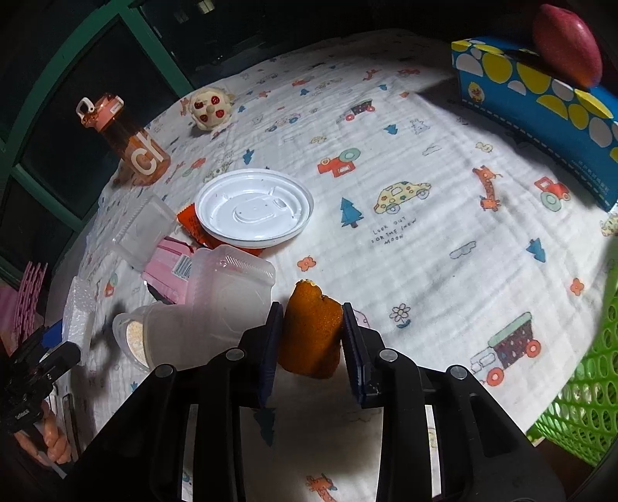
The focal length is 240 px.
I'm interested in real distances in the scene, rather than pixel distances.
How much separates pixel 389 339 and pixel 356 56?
0.532m

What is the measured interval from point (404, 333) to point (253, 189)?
6.74 inches

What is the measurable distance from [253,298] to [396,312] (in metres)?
0.089

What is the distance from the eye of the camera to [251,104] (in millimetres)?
385

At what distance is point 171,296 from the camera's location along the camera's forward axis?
190 mm

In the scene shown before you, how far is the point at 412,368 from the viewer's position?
0.227 feet

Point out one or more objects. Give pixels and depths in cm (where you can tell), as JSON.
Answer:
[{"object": "green basket", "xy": [587, 390]}, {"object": "orange peel", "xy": [311, 334], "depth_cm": 10.8}]

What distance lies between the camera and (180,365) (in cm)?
11.2

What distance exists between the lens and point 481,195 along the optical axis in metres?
0.147

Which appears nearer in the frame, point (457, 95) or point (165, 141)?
point (457, 95)

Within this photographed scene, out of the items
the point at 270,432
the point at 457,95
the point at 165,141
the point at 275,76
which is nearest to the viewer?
the point at 270,432

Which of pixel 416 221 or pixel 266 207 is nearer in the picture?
pixel 416 221

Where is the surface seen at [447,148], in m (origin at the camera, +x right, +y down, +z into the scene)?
(0.126, -0.093, 0.181)

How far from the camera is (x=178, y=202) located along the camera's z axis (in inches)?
11.62

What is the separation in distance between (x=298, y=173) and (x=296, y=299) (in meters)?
0.152

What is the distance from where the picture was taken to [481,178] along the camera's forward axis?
15.3 centimetres

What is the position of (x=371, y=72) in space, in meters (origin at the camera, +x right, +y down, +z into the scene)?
(0.101, -0.298, 0.310)

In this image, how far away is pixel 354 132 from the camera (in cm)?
23.4
